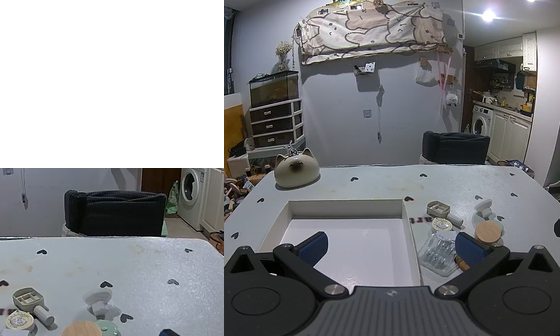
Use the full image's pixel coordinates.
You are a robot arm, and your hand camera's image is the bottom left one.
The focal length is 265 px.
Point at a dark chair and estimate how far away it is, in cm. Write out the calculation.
Location: (113, 213)
Endpoints: (63, 213), (164, 214)
Size in pixels = sqrt((164 - 63)^2 + (214 - 213)^2) = 101 px
True size: about 37.1 cm
Depth = focal length * true size / size in pixels = 265 * 37.1 / 101 = 97.3 cm
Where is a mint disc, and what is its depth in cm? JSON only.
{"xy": [107, 331], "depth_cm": 43.5}
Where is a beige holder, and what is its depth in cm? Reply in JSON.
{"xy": [28, 298], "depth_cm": 52.5}
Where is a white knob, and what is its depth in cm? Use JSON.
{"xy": [97, 300], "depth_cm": 48.6}
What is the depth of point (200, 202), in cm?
258.8
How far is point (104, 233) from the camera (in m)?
0.947
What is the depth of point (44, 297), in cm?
54.3
